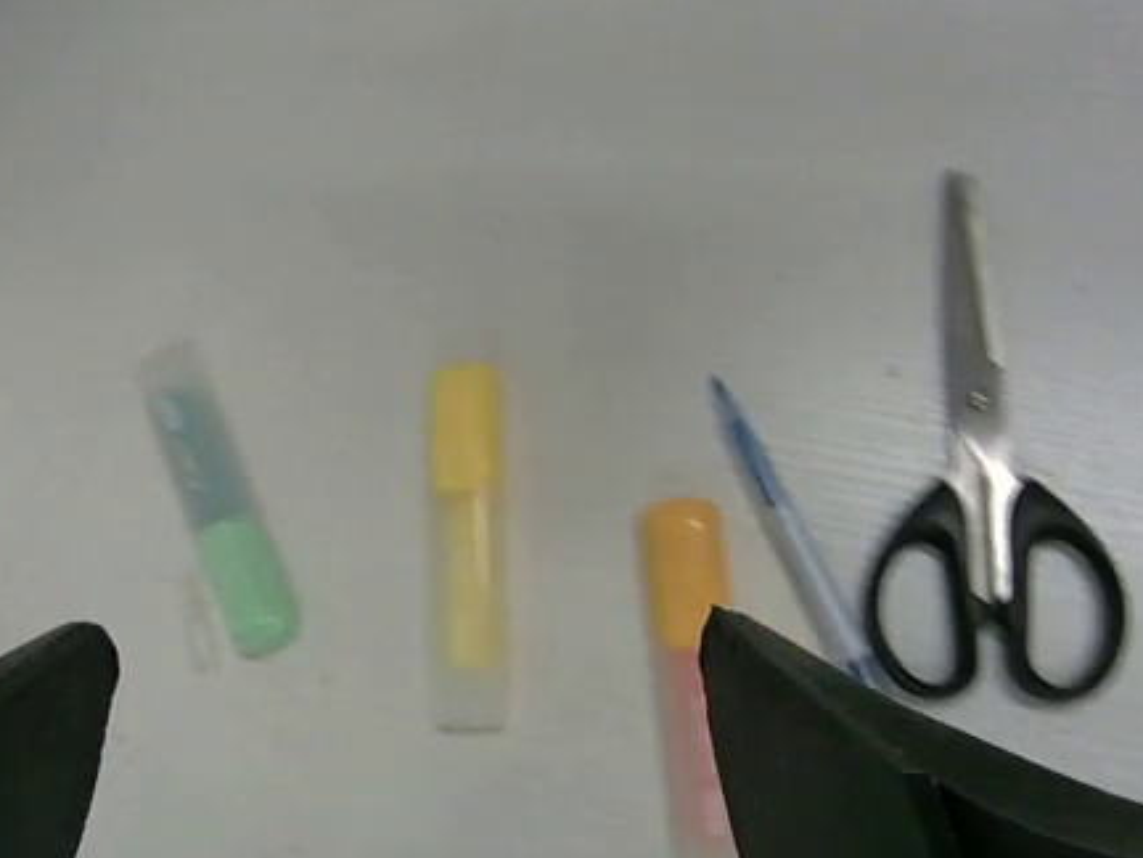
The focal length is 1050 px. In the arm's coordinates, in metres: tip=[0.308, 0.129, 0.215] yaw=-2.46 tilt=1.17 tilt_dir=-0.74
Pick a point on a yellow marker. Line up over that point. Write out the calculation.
Yellow marker: at (469, 628)
Where the gripper would land: (636, 721)
Offset right in the picture ~ -0.048 m
Offset up in the picture ~ 0.030 m
Picture right, in the arm's axes = (cos(yaw), sin(yaw)) = (cos(-2.46), sin(-2.46)) = (-0.777, -0.630)
Picture up, in the arm's axes = (-sin(yaw), cos(yaw)) = (0.630, -0.777)
Move = offset right * picture right + offset up * picture up = -0.048 * (-0.777, -0.630) + 0.030 * (0.630, -0.777) = (0.056, 0.007) m
Target = tip + move = (0.308, 0.129) + (0.056, 0.007) = (0.364, 0.136) m
Length of the move = sqrt(0.056**2 + 0.007**2) = 0.056 m
Lined up before moving (within 0.02 m)? 0.056 >= 0.02, so no
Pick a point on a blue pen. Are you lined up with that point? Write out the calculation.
Blue pen: at (797, 549)
Where the gripper would land: (636, 721)
Offset right in the picture ~ 0.051 m
Offset up in the picture ~ 0.047 m
Picture right, in the arm's axes = (cos(yaw), sin(yaw)) = (cos(-2.46), sin(-2.46)) = (-0.777, -0.630)
Picture up, in the arm's axes = (-sin(yaw), cos(yaw)) = (0.630, -0.777)
Move = offset right * picture right + offset up * picture up = 0.051 * (-0.777, -0.630) + 0.047 * (0.630, -0.777) = (-0.010, -0.069) m
Target = tip + move = (0.308, 0.129) + (-0.010, -0.069) = (0.298, 0.060) m
Length of the move = sqrt((-0.010)**2 + (-0.069)**2) = 0.070 m
Lined up (within 0.02 m)? 0.070 >= 0.02, so no
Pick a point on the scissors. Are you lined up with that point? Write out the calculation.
Scissors: at (985, 517)
Where the gripper would land: (636, 721)
Offset right in the picture ~ 0.102 m
Offset up in the picture ~ 0.051 m
Picture right, in the arm's axes = (cos(yaw), sin(yaw)) = (cos(-2.46), sin(-2.46)) = (-0.777, -0.630)
Picture up, in the arm's axes = (-sin(yaw), cos(yaw)) = (0.630, -0.777)
Move = offset right * picture right + offset up * picture up = 0.102 * (-0.777, -0.630) + 0.051 * (0.630, -0.777) = (-0.047, -0.104) m
Target = tip + move = (0.308, 0.129) + (-0.047, -0.104) = (0.261, 0.025) m
Length of the move = sqrt((-0.047)**2 + (-0.104)**2) = 0.114 m
Lined up (within 0.02 m)? 0.114 >= 0.02, so no
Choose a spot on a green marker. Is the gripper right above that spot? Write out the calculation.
Green marker: at (244, 575)
Where the gripper would land: (636, 721)
Offset right in the picture ~ -0.126 m
Offset up in the picture ~ 0.052 m
Picture right, in the arm's axes = (cos(yaw), sin(yaw)) = (cos(-2.46), sin(-2.46)) = (-0.777, -0.630)
Picture up, in the arm's axes = (-sin(yaw), cos(yaw)) = (0.630, -0.777)
Move = offset right * picture right + offset up * picture up = -0.126 * (-0.777, -0.630) + 0.052 * (0.630, -0.777) = (0.131, 0.039) m
Target = tip + move = (0.308, 0.129) + (0.131, 0.039) = (0.439, 0.168) m
Length of the move = sqrt(0.131**2 + 0.039**2) = 0.137 m
Lined up (within 0.02 m)? 0.137 >= 0.02, so no
